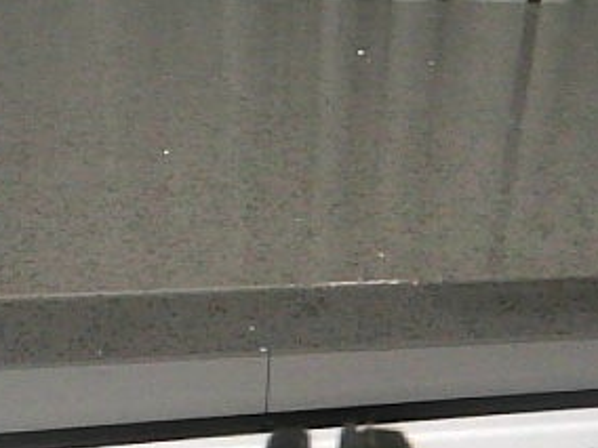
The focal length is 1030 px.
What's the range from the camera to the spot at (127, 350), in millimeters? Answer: Roughly 544 mm.
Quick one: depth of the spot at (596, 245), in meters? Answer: Close to 0.600 m.
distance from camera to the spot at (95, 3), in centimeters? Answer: About 106.9 cm.
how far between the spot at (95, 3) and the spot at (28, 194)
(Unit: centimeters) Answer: Roughly 48.2 cm in a straight line.
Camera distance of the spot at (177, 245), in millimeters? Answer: Around 579 mm.
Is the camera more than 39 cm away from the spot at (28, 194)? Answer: Yes.
